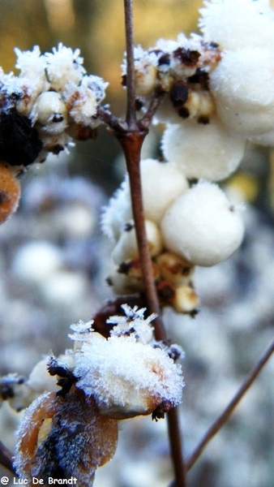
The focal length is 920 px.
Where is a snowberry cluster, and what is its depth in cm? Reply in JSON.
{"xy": [170, 232], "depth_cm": 10.3}
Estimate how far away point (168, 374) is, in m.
0.079
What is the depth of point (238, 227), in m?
0.104
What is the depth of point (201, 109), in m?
0.100
